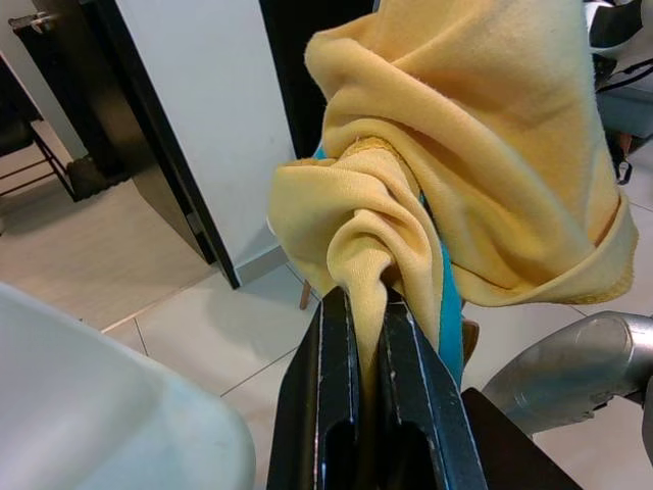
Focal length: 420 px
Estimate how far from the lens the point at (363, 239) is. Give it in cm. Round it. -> The camera is 9 cm from the point at (363, 239).
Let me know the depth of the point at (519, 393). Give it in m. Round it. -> Roughly 0.53 m.
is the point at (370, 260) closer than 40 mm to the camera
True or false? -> false
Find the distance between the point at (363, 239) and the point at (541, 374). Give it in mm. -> Approximately 501 mm.
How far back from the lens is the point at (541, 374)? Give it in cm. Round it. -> I'd estimate 50 cm.
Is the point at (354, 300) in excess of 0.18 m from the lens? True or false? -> false
